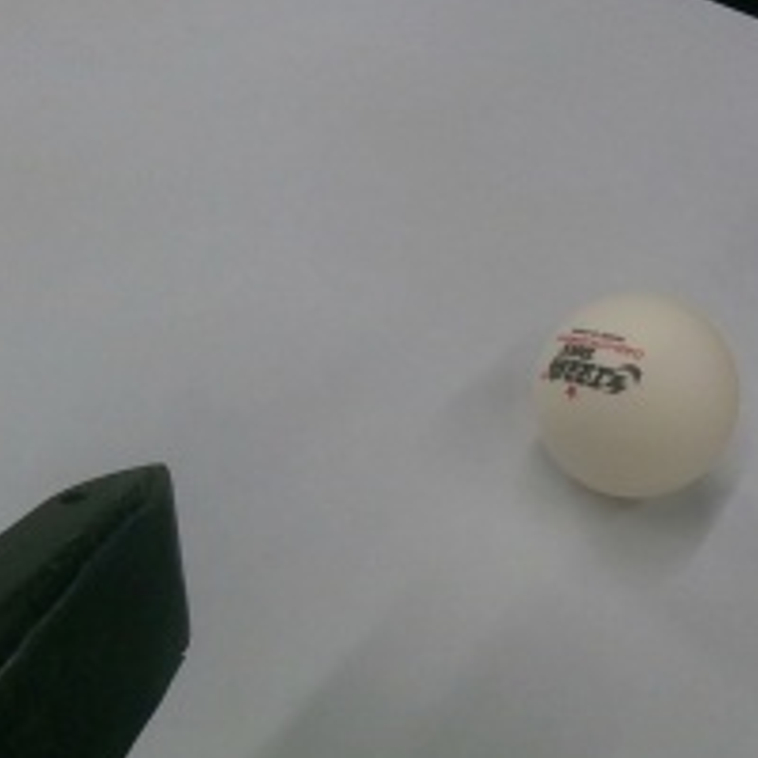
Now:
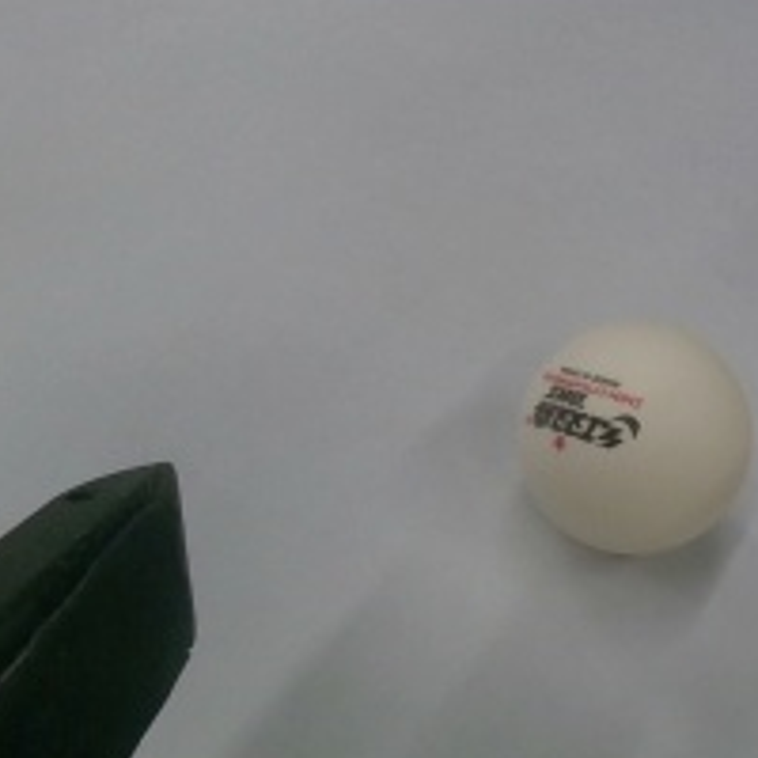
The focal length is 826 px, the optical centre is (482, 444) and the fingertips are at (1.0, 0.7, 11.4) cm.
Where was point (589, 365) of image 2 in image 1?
[597, 325]
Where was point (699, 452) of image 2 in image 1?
[693, 400]
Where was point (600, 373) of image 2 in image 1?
[607, 331]
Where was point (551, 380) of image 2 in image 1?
[564, 341]
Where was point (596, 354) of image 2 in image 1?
[603, 316]
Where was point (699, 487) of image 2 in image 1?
[694, 432]
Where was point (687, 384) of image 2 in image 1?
[682, 342]
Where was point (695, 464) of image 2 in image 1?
[690, 410]
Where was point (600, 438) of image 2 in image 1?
[606, 385]
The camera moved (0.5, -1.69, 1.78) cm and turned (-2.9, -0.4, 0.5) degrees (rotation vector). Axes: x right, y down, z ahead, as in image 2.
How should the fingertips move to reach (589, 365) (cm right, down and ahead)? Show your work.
Same point in image 1: (597, 325)
Lens distortion: small
With the camera's turn undone = (597, 325) rotated by (2.9, 0.4, -0.5) degrees = (603, 281)
Disparity in y = 281 - 365 = -84 px
Pixels from centre = 281 - 444 = -163 px
Depth = (focal length × move down - pixels from centre × move ahead) / disparity = (826 × (-1.69) - (-163) × 1.78) / (-84) = (-1395.94 - (-290.14)) / (-84) = -1105.8 / (-84) = 13.2 cm
Right of the camera = (x - centre x) × depth / focal length = (589 - 482) × 13.2 / 826 = 1.7 cm
Down from the camera = (y - centre y) × depth / focal length = (365 - 444) × 13.2 / 826 = -1.3 cm
Offset = (right, down, depth) - fingertips = (1.7, -1.3, 13.2) - (1.0, 0.7, 11.4) = (0.7, -2.0, 1.8) cm
Between the fingers? no
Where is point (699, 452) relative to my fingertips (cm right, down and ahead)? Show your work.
Same point in image 1: (693, 400)
Lens distortion: small
With the camera's turn undone = (693, 400) rotated by (2.9, 0.4, -0.5) degrees = (699, 356)
Disparity in y = 356 - 452 = -96 px
Pixels from centre = 356 - 444 = -88 px
Depth = (focal length × move down - pixels from centre × move ahead) / disparity = (826 × (-1.69) - (-88) × 1.78) / (-96) = (-1395.94 - (-156.64)) / (-96) = -1239.3 / (-96) = 12.9 cm
Right of the camera = (x - centre x) × depth / focal length = (699 - 482) × 12.9 / 826 = 3.4 cm
Down from the camera = (y - centre y) × depth / focal length = (452 - 444) × 12.9 / 826 = 0.1 cm
Offset = (right, down, depth) - fingertips = (3.4, 0.1, 12.9) - (1.0, 0.7, 11.4) = (2.4, -0.6, 1.5) cm
Between the fingers? no
